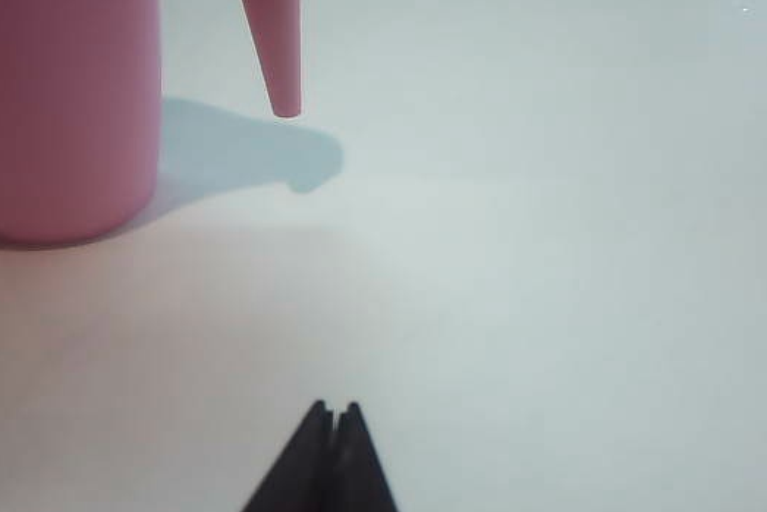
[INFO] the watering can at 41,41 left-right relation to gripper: left
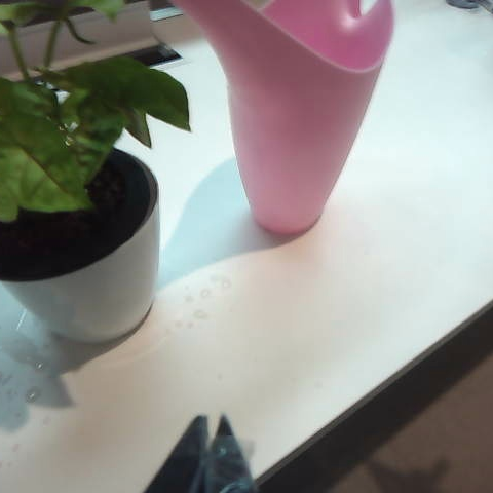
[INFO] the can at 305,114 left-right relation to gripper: right
